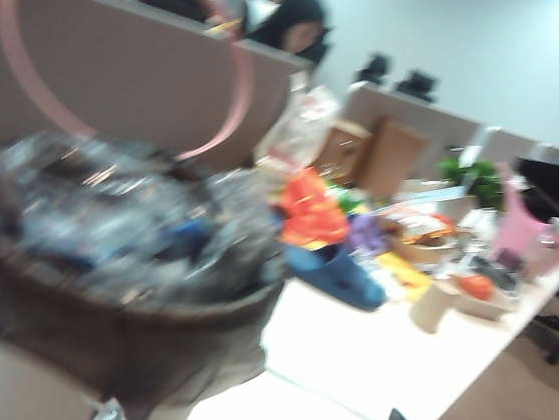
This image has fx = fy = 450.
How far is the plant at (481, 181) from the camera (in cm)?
157.5
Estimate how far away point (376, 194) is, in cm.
149.5
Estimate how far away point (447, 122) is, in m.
1.83
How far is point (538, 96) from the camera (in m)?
4.33
